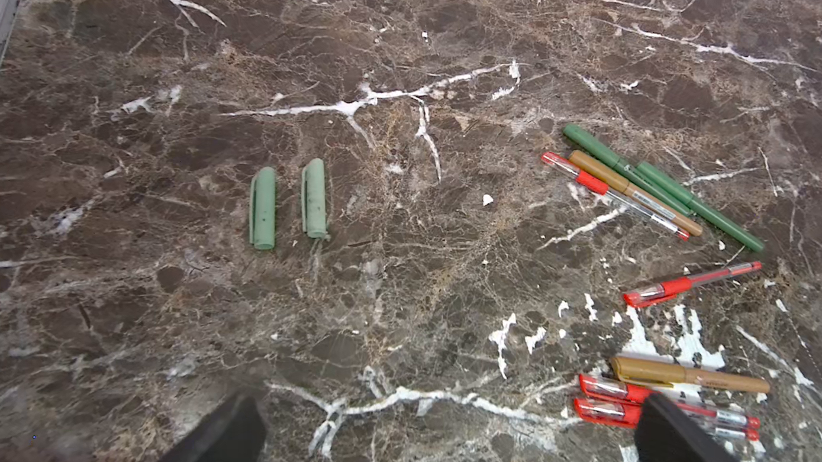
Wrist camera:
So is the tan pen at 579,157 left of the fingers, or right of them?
Right.
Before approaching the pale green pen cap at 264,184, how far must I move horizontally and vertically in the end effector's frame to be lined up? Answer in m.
0.136 meters to the left, 0.044 meters down.
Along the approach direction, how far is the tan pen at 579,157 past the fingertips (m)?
0.277 meters.
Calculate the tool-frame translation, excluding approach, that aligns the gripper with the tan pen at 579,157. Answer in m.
0.123 meters to the right, 0.055 meters down.
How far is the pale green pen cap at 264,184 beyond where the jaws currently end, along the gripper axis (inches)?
8.0 inches.
